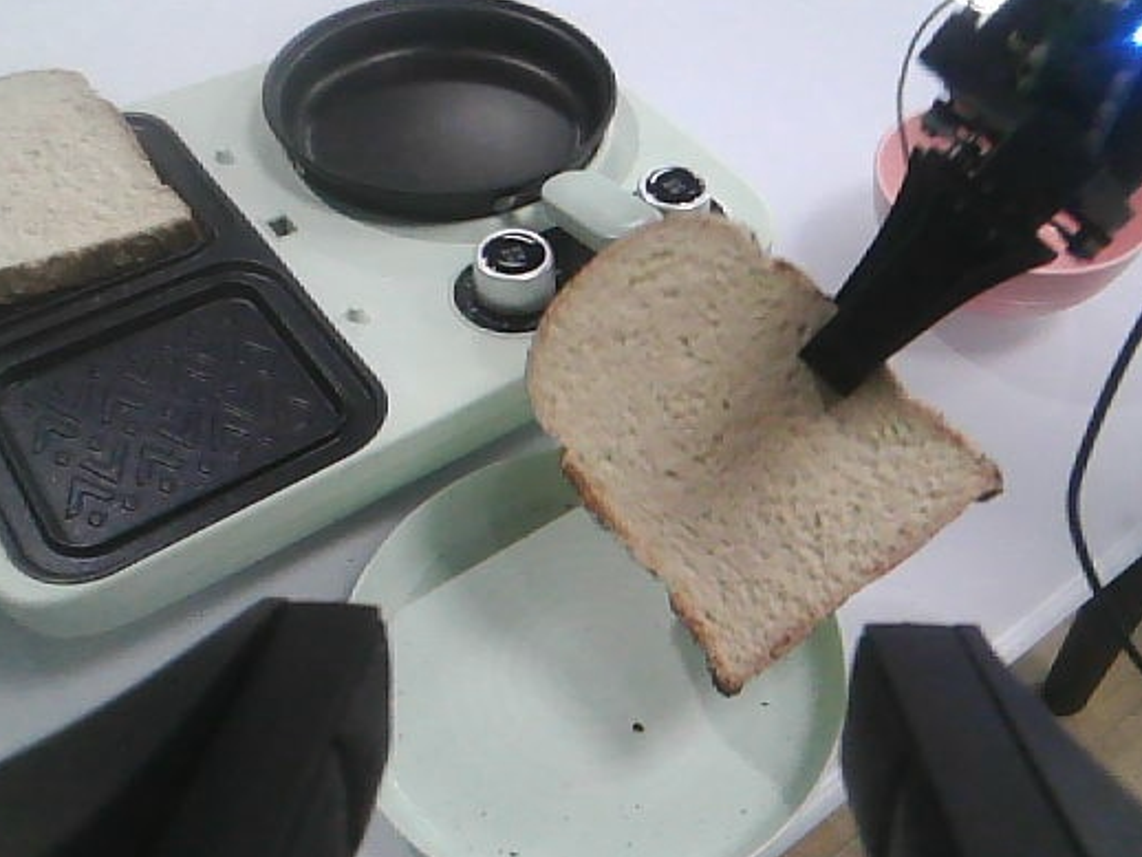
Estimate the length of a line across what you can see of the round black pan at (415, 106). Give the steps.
Real size ≈ 16.3 cm
Opposite edges: (263, 106), (613, 106)
Size in the image = 613 - 263 = 350 px
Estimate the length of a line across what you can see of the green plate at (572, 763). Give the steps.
Real size ≈ 17.5 cm
Opposite edges: (363, 578), (778, 828)
Size in the image = √((778 - 363)² + (828 - 578)²) = 484 px
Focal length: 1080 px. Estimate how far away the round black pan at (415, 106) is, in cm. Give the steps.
Distance = focal length · real size / size in the image = 1080 · 16.3 / 350 = 50.3 cm
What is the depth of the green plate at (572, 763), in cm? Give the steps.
Distance = focal length · real size / size in the image = 1080 · 17.5 / 484 = 39.0 cm
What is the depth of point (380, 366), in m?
0.427
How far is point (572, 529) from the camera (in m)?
0.444
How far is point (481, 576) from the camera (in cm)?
42.8
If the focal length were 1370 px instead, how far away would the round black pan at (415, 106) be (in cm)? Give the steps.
Distance = focal length · real size / size in the image = 1370 · 16.3 / 350 = 63.8 cm
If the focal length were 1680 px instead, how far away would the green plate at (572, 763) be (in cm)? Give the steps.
Distance = focal length · real size / size in the image = 1680 · 17.5 / 484 = 60.7 cm
